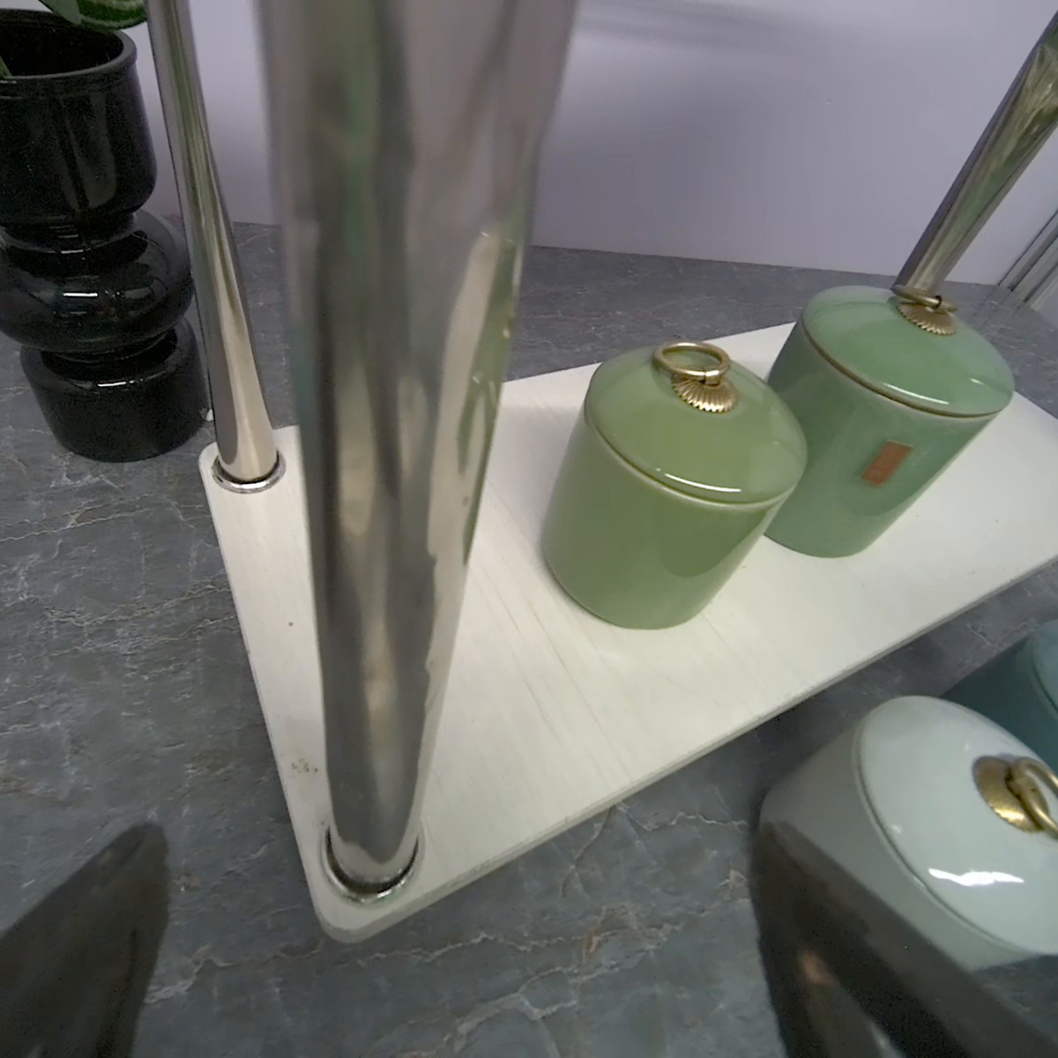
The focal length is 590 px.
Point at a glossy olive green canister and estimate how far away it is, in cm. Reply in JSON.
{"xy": [892, 391], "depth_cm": 21.8}
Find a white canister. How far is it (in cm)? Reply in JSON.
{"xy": [927, 799], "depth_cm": 18.3}
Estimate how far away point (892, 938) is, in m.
0.069
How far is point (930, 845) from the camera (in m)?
0.177
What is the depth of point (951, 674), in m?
0.323
